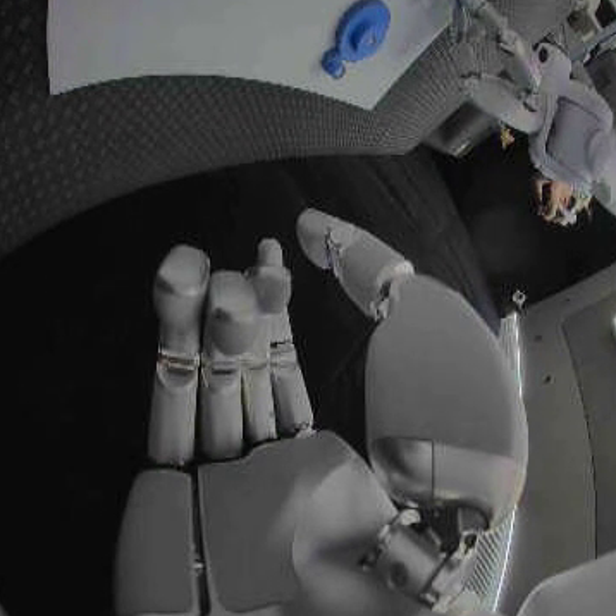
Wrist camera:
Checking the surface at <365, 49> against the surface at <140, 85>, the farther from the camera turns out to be the surface at <365, 49>.
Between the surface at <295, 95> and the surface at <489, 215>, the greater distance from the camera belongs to the surface at <489, 215>.
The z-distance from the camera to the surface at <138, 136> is 13.9 cm.
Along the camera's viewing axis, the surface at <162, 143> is 16.4 cm out.
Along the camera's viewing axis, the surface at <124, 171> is 15.5 cm out.
